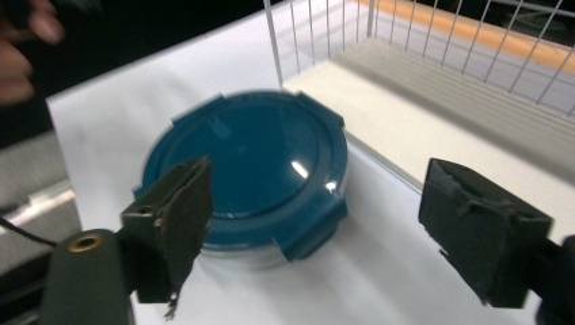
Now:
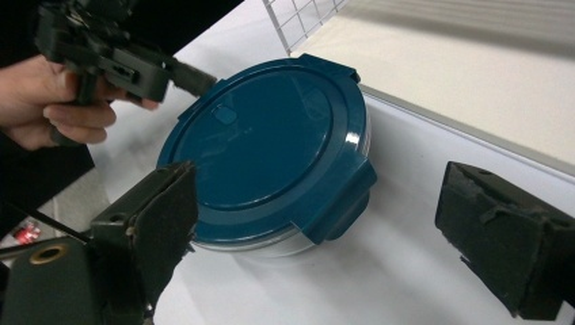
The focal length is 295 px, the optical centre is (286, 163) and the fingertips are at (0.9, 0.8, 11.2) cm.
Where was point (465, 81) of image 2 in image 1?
[425, 146]
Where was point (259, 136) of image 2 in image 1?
[253, 157]
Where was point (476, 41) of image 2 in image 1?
[438, 114]
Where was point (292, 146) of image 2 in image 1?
[282, 173]
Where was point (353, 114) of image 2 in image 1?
[336, 156]
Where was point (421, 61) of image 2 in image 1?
[392, 120]
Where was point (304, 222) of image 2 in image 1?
[281, 241]
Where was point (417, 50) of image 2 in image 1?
[390, 110]
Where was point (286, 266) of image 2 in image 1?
[249, 277]
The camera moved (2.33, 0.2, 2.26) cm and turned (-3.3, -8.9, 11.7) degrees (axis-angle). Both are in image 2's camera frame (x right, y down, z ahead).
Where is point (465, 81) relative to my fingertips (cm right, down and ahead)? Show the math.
Match in image 1: (425, 146)
Lens distortion: small, but the shift is too small to rely on once the turn is undone
Depth ≈ 21.9 cm
Right of the camera ≈ 13.5 cm
Down from the camera ≈ -6.1 cm
From the fingertips = (right, down, depth) − fingertips = (13.5, -6.1, 21.9) − (0.9, 0.8, 11.2) = (12.6, -6.9, 10.7) cm
Is that point where the fingertips would close? no
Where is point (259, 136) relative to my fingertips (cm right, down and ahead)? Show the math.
Match in image 1: (253, 157)
Lens distortion: small
With the camera's turn undone = (253, 157) rotated by (3.3, 8.9, -11.7) degrees = (296, 142)
Parallax in x = 296 − 259 = 37 px
Pixels from centre = 296 − 286 = 10 px
Depth = (focal length × move right − pixels from centre × move ahead) ÷ parallax = (295 × 2.33 − 10 × 2.26) ÷ 37 = (687.35 − 22.6) ÷ 37 = 664.75 ÷ 37 = 18.0 cm
Right of the camera = (x − centre x) × depth ÷ focal length = (259 − 286) × 18.0 ÷ 295 = -1.6 cm
Down from the camera = (y − centre y) × depth ÷ focal length = (136 − 163) × 18.0 ÷ 295 = -1.6 cm
From the fingertips = (right, down, depth) − fingertips = (-1.6, -1.6, 18.0) − (0.9, 0.8, 11.2) = (-2.5, -2.4, 6.8) cm
Is that point where the fingertips would close? no
